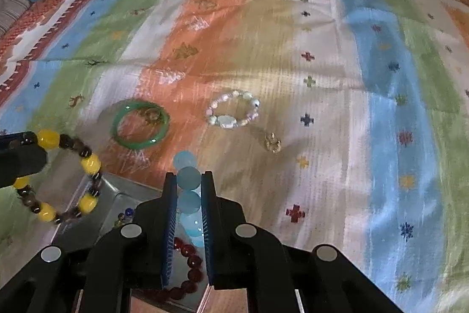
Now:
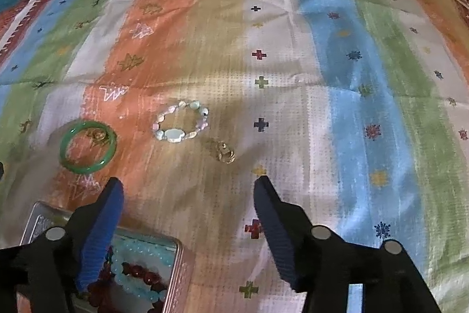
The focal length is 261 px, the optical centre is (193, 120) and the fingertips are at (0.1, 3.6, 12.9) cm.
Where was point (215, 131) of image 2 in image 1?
[265, 121]
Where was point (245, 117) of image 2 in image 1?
[293, 112]
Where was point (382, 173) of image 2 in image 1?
[410, 177]
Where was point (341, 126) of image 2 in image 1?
[377, 130]
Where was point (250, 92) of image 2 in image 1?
[298, 90]
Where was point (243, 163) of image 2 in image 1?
[288, 153]
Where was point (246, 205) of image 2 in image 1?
[288, 191]
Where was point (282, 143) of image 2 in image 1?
[324, 139]
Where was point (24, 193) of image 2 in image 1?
[71, 164]
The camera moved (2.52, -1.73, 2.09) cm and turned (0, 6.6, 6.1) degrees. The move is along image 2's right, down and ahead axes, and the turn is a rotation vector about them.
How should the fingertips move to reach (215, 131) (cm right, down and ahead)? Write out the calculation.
Match in image 1: (265, 121)
Lens distortion: too large to triangulate
Estimated depth ≈ 29.3 cm
Right of the camera = (x − centre x) × depth / focal length = (215 − 193) × 29.3 / 261 = 2.5 cm
Down from the camera = (y − centre y) × depth / focal length = (131 − 120) × 29.3 / 261 = 1.2 cm
Offset = (right, down, depth) − fingertips = (2.5, 1.2, 29.3) − (0.1, 3.6, 12.9) = (2.4, -2.4, 16.4) cm
Between the fingers? no
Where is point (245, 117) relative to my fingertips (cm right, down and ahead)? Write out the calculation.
Match in image 1: (293, 112)
Lens distortion: too large to triangulate
Estimated depth ≈ 29.5 cm
Right of the camera = (x − centre x) × depth / focal length = (245 − 193) × 29.5 / 261 = 5.9 cm
Down from the camera = (y − centre y) × depth / focal length = (117 − 120) × 29.5 / 261 = -0.3 cm
Offset = (right, down, depth) − fingertips = (5.9, -0.3, 29.5) − (0.1, 3.6, 12.9) = (5.8, -3.9, 16.6) cm
Between the fingers? no
